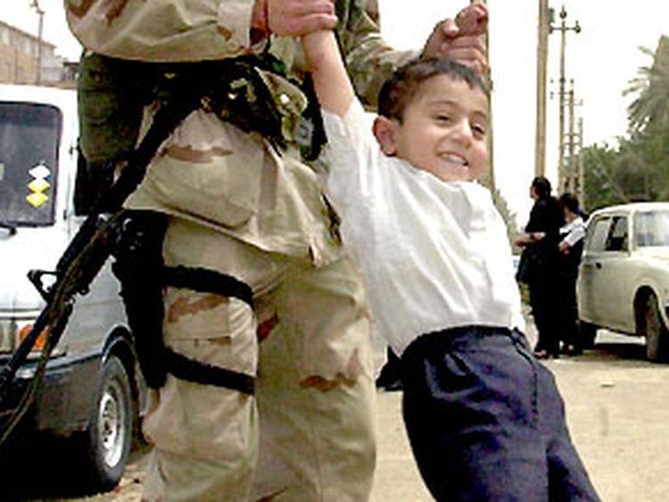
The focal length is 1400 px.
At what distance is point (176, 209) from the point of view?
8.08 ft

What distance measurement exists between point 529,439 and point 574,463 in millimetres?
115

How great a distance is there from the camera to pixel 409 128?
270 centimetres

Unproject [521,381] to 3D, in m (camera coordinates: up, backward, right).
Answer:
(-0.23, -2.52, 0.34)

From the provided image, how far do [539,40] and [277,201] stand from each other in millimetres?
30590

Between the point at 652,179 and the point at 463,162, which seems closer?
the point at 463,162

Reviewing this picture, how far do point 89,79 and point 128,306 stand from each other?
432 mm

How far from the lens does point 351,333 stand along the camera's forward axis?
272 cm

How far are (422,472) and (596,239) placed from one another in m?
11.9

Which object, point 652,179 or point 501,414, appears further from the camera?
point 652,179

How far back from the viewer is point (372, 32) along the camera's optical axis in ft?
10.1

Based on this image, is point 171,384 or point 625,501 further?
point 625,501

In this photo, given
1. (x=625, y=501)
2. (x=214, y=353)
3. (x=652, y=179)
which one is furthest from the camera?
(x=652, y=179)

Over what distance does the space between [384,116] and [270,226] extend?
0.39 meters

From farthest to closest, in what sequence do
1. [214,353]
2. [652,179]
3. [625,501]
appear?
[652,179]
[625,501]
[214,353]

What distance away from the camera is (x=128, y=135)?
8.62 feet

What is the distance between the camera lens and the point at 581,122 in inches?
3029

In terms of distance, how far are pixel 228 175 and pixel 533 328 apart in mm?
17323

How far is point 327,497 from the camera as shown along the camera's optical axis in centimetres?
274

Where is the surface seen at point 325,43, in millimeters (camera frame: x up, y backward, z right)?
(376, -2542, -16)

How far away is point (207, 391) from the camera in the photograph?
8.02 ft

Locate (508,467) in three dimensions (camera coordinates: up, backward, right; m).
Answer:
(-0.37, -2.41, 0.30)

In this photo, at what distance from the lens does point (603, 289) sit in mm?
13673
